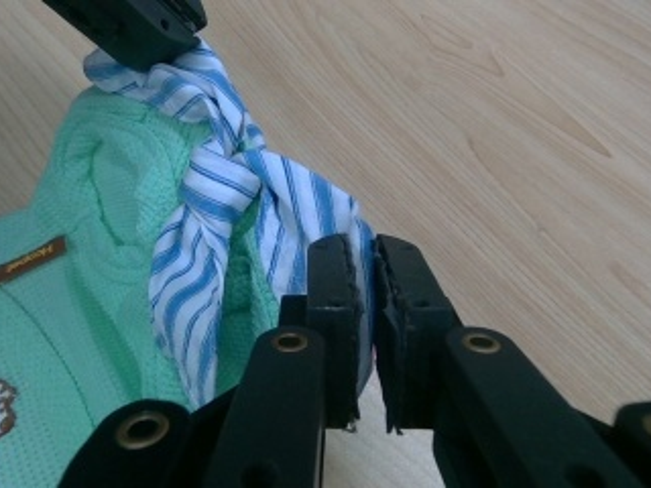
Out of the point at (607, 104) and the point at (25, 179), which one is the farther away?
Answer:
the point at (607, 104)
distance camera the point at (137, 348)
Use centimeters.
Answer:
roughly 17.1 cm
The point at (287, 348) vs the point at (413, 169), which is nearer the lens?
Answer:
the point at (287, 348)
